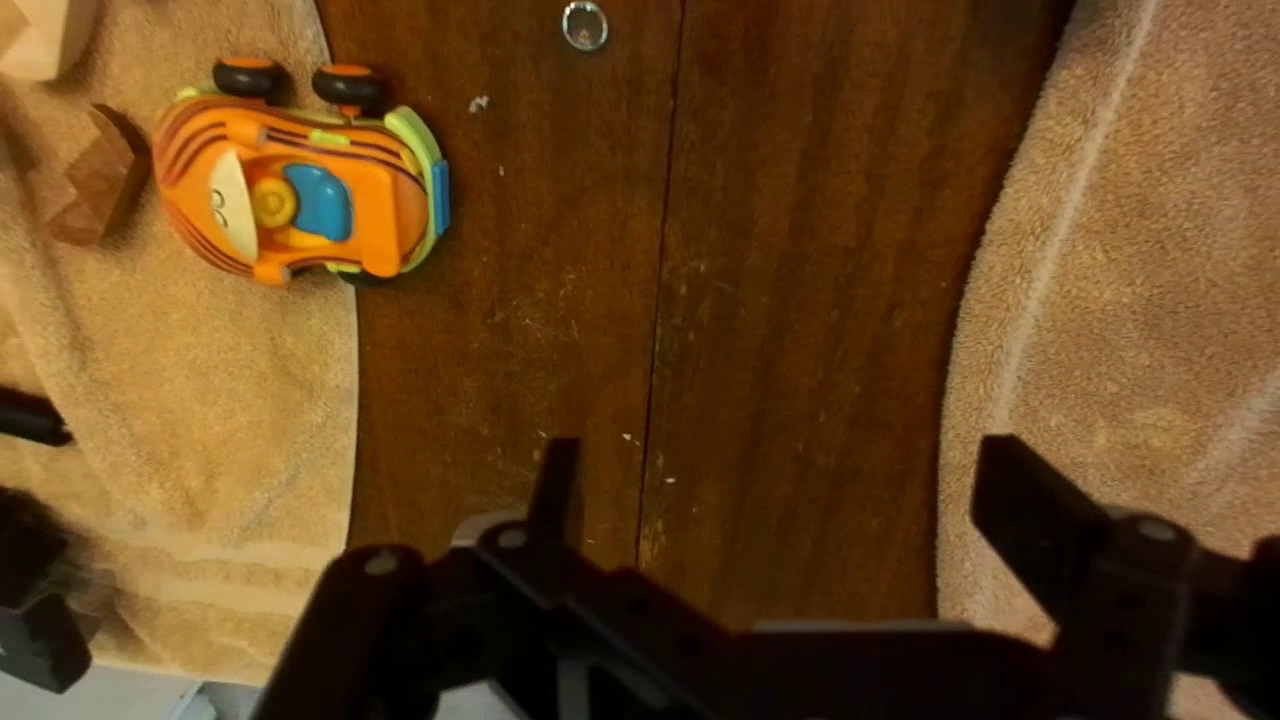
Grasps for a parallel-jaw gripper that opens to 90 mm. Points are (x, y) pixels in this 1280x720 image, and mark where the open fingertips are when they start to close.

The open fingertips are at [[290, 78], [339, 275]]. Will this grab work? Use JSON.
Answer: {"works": true}

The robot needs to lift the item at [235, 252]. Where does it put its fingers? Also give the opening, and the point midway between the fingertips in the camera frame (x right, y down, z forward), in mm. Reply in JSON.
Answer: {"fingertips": [[292, 85], [326, 282]], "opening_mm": 90, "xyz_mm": [-149, -78, 326]}

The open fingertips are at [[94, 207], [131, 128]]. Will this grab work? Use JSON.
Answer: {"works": false, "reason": "too_narrow"}

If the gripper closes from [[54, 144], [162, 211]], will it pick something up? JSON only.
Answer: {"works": true}

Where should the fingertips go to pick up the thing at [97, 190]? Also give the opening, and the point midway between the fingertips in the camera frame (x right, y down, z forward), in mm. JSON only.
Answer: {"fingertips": [[58, 145], [159, 204]], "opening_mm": 47, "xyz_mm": [-253, -90, 347]}

